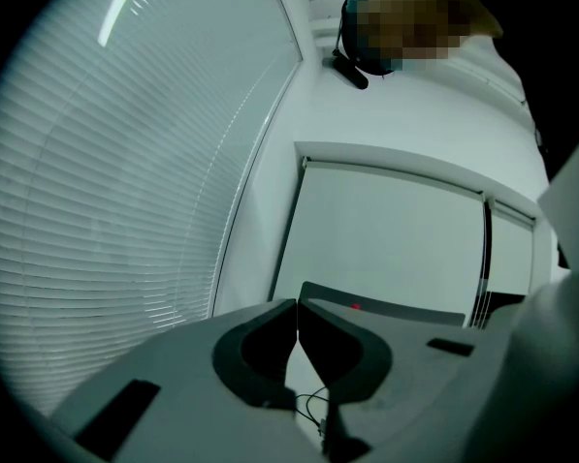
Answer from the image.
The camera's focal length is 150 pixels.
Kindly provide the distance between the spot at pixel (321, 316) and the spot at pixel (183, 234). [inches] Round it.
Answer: Around 17 inches, point to point.
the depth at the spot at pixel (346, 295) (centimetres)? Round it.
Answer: Maybe 53 centimetres.
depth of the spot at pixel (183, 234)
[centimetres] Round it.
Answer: Somewhere near 36 centimetres.
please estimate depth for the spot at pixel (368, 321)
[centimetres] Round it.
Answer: Depth: 7 centimetres.
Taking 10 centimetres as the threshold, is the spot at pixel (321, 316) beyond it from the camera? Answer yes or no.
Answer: No
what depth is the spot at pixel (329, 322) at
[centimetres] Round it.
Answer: I'd estimate 7 centimetres.
